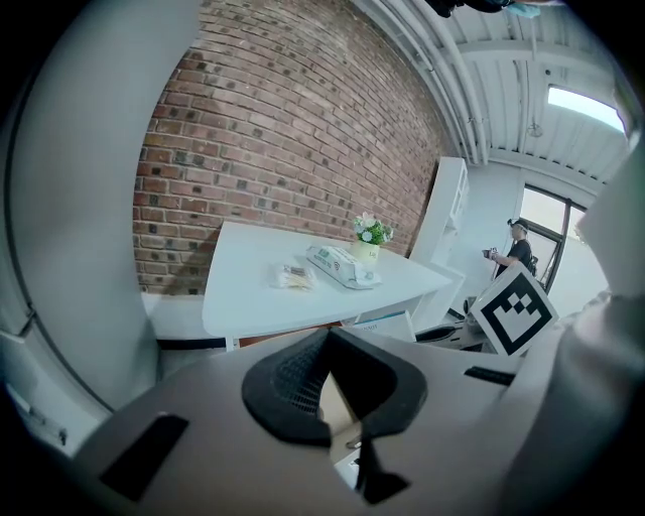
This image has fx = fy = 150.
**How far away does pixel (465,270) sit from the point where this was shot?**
Approx. 75.8 in.

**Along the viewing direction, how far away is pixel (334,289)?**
Approx. 11.8 in.

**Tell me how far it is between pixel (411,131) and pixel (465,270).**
Approx. 86.8 in.

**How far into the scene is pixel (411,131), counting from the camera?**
Approx. 38.1 in.

